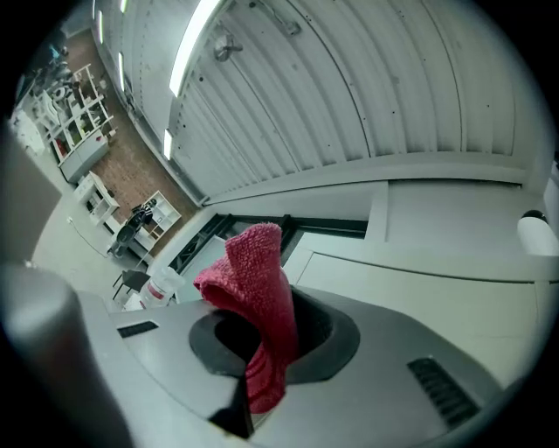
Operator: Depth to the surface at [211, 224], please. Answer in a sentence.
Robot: The camera is 328 centimeters from the surface at [211, 224].
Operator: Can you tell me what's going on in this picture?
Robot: A fisheye view, tilted to one side, shows a red cloth at a dark opening in a grey surface, inside a large room with ribbed metal panels, bright strip lights and cluttered shelves in the background.
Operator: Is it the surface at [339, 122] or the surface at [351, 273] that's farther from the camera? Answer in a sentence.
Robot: I think the surface at [339, 122].
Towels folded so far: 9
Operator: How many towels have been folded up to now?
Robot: 9 towels
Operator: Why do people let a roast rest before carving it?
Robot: Resting lets the juices settle so the meat stays moist when it is cut.
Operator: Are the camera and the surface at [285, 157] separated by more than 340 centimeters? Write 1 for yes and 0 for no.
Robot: 0
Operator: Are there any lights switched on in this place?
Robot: Yes, bright strip lights.
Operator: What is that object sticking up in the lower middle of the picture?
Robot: It is a red, fuzzy-looking cloth.
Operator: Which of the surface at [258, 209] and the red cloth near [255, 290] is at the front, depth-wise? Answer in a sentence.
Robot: The red cloth near [255, 290] sits closer.
